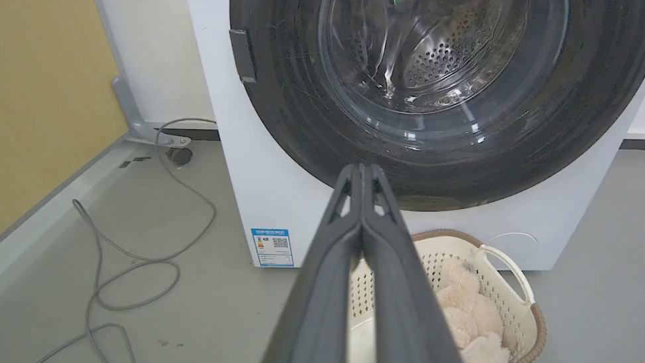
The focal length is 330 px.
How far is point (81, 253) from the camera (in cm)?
73.9
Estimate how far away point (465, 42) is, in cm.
45.8
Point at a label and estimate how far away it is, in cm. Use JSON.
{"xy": [272, 246], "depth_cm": 63.6}
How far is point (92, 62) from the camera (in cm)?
87.3
